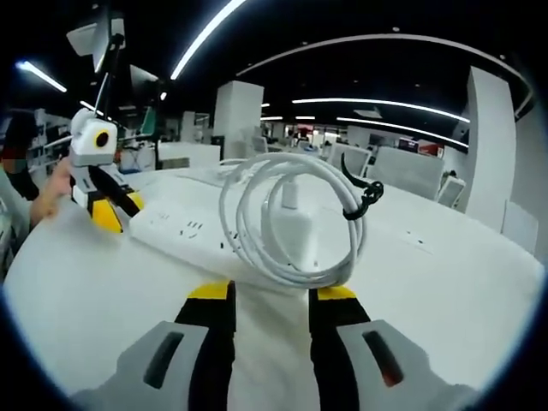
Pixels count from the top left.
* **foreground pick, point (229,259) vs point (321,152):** point (229,259)
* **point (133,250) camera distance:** 5.9 inches
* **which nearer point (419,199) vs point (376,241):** point (376,241)
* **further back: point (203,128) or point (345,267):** point (203,128)
